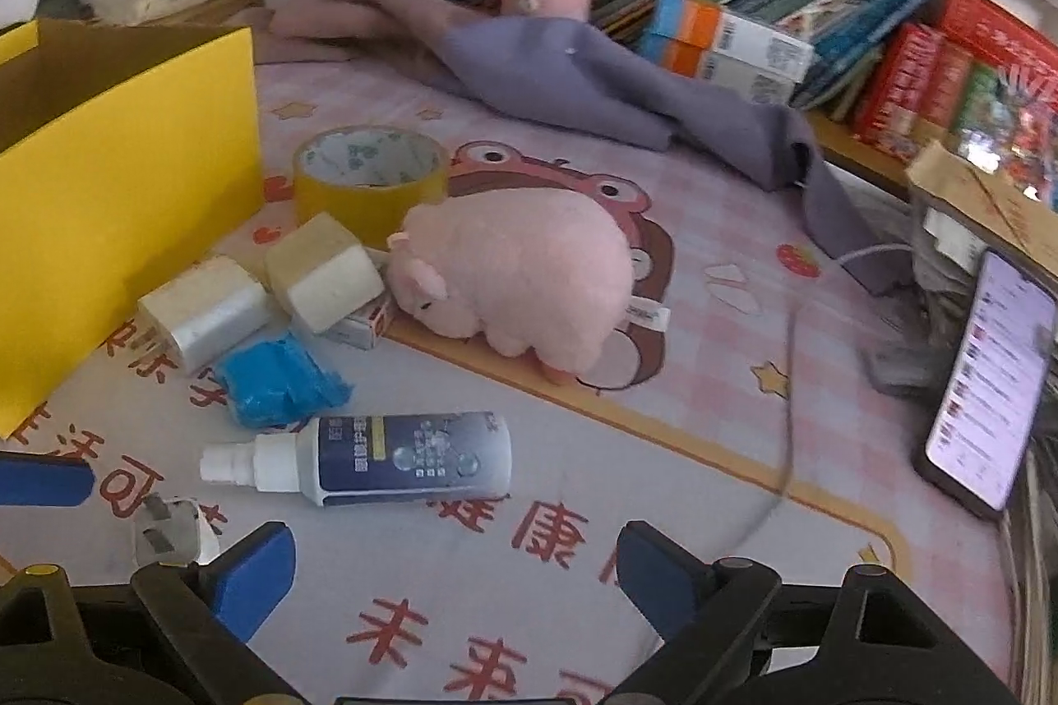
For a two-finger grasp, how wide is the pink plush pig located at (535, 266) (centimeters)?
7.0 cm
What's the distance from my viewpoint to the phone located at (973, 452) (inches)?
9.8 in
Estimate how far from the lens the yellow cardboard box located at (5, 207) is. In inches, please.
7.4 in
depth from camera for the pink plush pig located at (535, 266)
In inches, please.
9.5 in
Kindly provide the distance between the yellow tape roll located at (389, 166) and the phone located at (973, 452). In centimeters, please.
39.2 cm
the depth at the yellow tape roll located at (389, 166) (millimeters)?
367 mm
